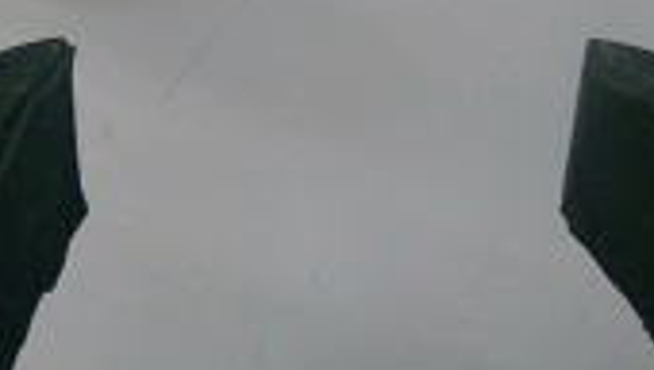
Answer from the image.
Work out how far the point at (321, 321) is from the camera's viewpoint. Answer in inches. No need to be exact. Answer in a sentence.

The picture puts the point at (321, 321) at a depth of 8 inches.

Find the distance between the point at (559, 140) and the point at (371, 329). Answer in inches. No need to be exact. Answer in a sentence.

Measured in 3D, the distance from the point at (559, 140) to the point at (371, 329) is 3 inches.

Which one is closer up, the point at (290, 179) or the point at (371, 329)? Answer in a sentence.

In the comparison between the point at (290, 179) and the point at (371, 329), the closer to the camera is the point at (371, 329).

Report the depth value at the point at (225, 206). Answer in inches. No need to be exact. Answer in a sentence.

Relative to the camera, the point at (225, 206) sits at a depth of 9 inches.

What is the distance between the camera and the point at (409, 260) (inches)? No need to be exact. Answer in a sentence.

By my estimate, the point at (409, 260) is 9 inches from the camera.

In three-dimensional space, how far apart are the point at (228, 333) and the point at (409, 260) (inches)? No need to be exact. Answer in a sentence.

The Euclidean distance from the point at (228, 333) to the point at (409, 260) measures 2 inches.

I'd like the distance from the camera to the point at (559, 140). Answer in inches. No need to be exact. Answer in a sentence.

The point at (559, 140) is at a depth of 9 inches.

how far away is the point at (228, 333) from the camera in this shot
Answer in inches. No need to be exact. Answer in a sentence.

From where the picture was taken, the point at (228, 333) is about 8 inches away.

